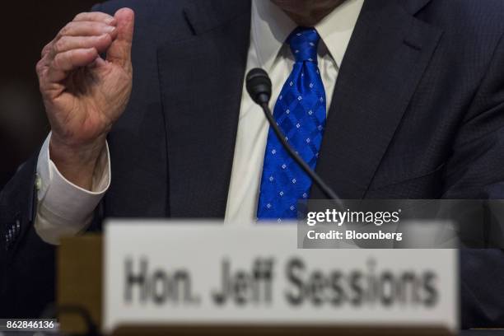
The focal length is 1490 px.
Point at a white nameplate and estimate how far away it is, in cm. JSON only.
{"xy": [269, 280], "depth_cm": 117.3}
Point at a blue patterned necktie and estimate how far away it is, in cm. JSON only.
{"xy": [296, 131], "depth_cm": 173.7}
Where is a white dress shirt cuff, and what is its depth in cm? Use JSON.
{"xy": [67, 198], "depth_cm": 170.0}
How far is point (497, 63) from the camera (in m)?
1.767
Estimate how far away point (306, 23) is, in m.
1.796
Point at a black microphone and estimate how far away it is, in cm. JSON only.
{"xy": [262, 99], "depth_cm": 152.4}
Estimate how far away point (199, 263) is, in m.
1.175
